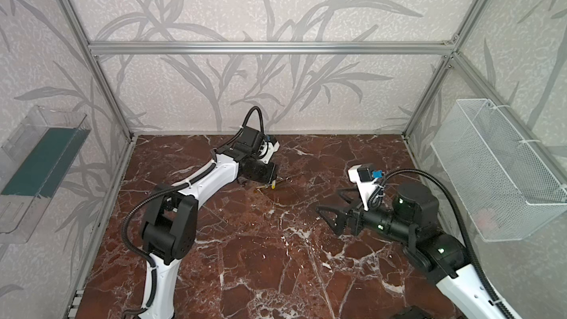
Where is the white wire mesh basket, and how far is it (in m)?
(505, 199), 0.784 m
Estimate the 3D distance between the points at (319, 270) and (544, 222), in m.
0.540
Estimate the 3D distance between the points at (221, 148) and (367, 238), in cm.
56.4
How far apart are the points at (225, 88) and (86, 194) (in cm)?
61.5
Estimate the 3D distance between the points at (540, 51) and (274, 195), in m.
0.803
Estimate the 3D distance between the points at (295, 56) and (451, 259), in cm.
77.3
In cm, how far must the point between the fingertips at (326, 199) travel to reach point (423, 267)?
24.5
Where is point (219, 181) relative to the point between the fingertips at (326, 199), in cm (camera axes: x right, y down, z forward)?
-25.0, -4.7, -4.4
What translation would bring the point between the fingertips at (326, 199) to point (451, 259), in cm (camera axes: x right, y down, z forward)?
16.5, 7.4, -20.0
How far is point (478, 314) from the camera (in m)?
0.456
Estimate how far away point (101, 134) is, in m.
1.095
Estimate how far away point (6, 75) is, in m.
0.681
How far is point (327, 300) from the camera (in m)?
0.823
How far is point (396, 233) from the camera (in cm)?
58.4
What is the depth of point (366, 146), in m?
1.207
